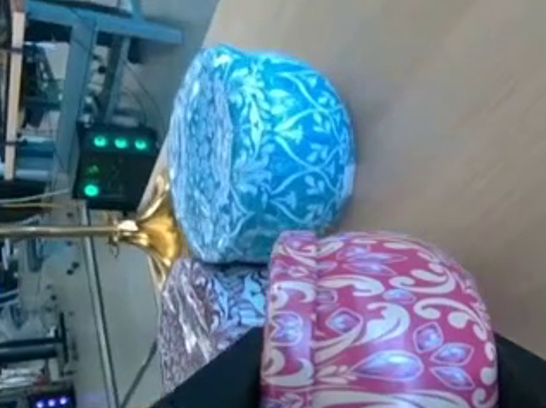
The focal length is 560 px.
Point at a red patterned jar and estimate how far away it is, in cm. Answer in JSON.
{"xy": [381, 365], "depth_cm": 8.2}
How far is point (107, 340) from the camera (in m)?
4.81
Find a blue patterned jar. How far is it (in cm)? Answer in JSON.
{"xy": [262, 157], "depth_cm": 13.9}
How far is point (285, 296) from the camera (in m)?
0.09
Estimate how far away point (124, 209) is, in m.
3.68
